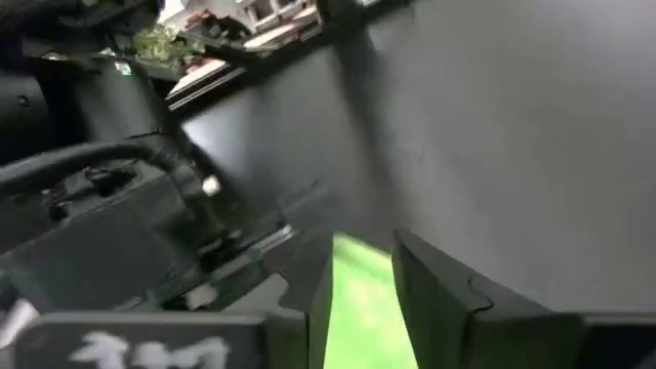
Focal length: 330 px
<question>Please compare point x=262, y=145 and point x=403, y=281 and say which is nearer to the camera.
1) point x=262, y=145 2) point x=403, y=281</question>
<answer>2)</answer>
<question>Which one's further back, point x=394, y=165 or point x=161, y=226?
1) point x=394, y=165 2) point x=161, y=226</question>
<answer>1)</answer>
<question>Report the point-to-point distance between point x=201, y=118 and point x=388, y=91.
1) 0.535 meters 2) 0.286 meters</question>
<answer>2)</answer>
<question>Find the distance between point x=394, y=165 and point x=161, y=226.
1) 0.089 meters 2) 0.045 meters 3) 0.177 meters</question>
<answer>3)</answer>
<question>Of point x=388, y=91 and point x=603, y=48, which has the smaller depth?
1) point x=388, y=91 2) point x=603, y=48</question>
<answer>2)</answer>
